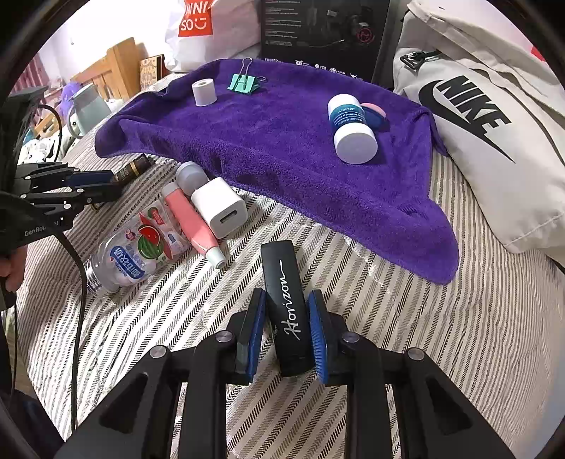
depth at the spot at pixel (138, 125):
162 millimetres
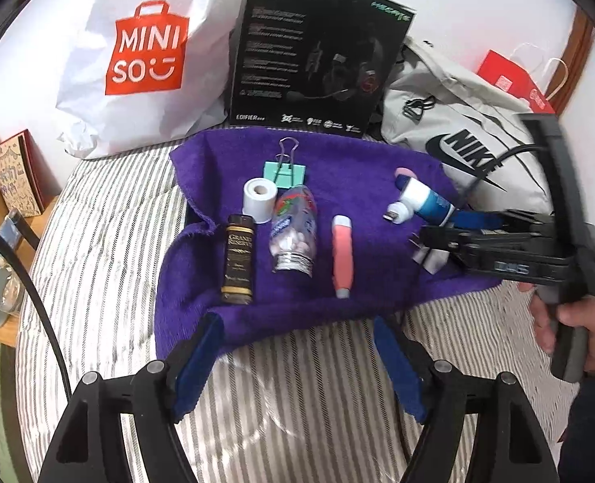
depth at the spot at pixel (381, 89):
298 millimetres
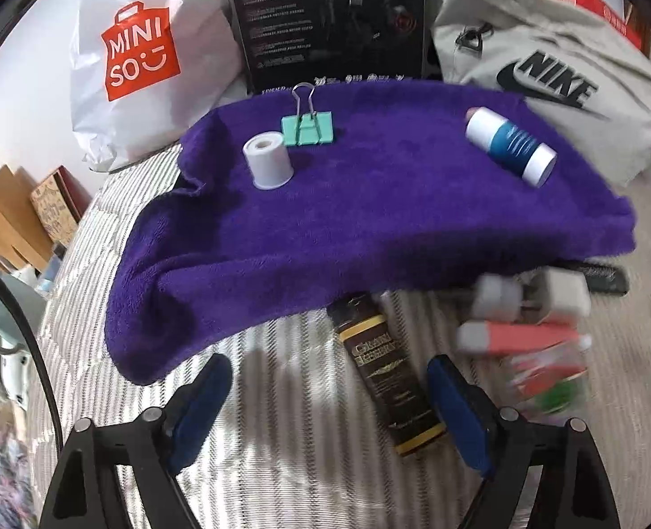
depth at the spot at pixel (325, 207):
168 millimetres
